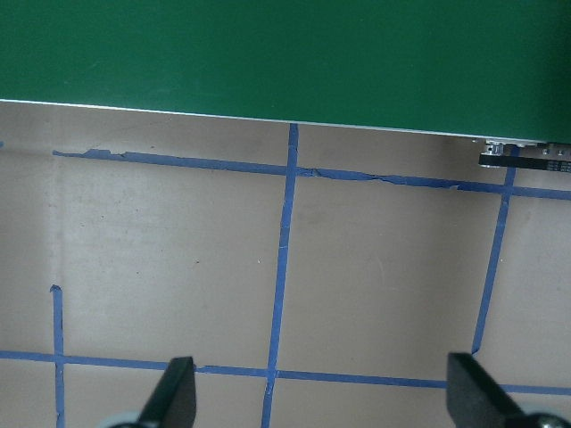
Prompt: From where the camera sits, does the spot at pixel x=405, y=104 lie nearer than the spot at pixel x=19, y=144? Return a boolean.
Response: true

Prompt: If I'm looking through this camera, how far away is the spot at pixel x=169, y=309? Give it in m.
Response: 0.472 m from the camera.

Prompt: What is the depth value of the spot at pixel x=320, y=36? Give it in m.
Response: I'd say 0.352 m.

